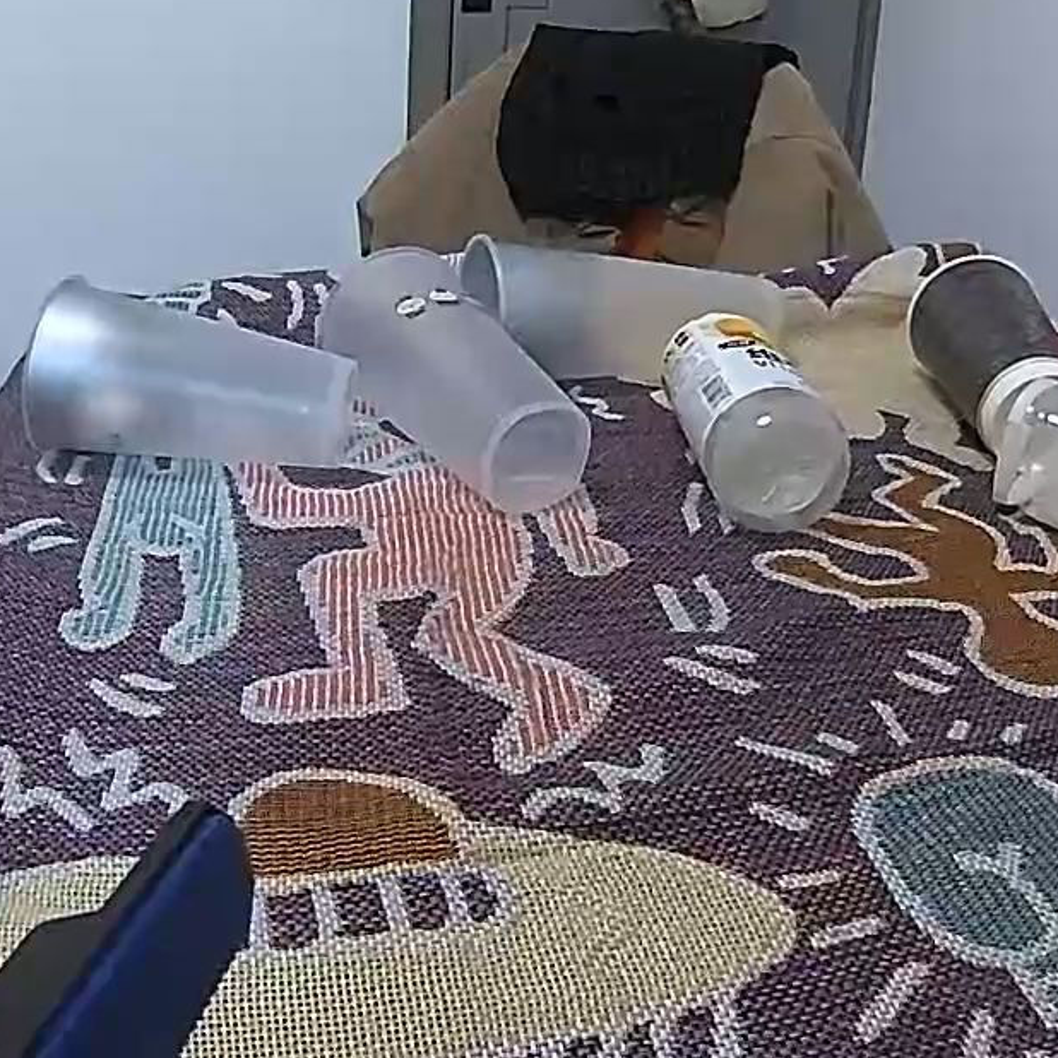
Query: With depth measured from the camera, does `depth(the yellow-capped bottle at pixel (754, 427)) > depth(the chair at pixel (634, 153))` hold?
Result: no
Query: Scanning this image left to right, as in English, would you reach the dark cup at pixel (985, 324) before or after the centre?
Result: after
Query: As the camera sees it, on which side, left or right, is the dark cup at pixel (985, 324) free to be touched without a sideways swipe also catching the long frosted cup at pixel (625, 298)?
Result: right
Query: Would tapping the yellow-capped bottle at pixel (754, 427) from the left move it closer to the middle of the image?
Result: no
